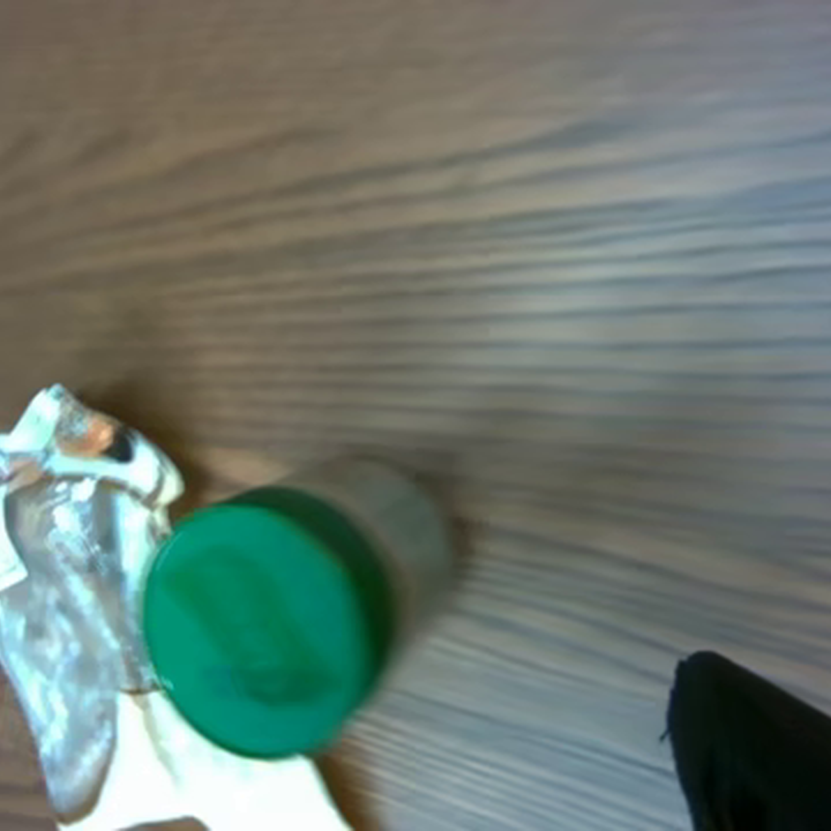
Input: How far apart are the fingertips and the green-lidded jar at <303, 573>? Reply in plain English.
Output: The Euclidean distance from the gripper fingertips to the green-lidded jar at <303, 573> is 3 inches.
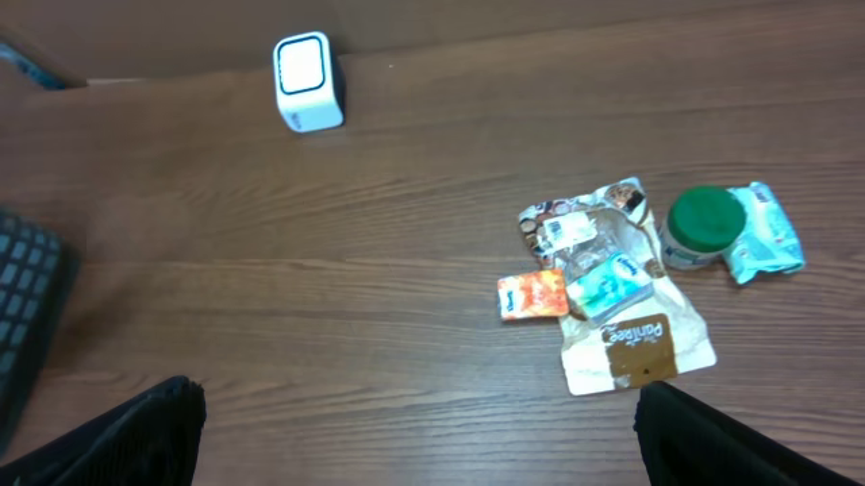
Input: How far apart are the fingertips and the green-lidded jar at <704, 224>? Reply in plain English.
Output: The Euclidean distance from the gripper fingertips to the green-lidded jar at <704, 224> is 17 inches.
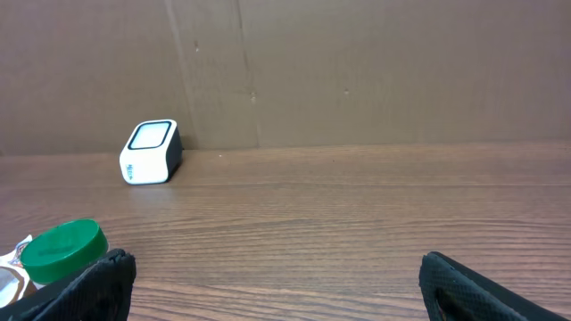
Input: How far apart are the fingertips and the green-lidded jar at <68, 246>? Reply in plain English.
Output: The Euclidean distance from the gripper fingertips to the green-lidded jar at <68, 246> is 11 inches.
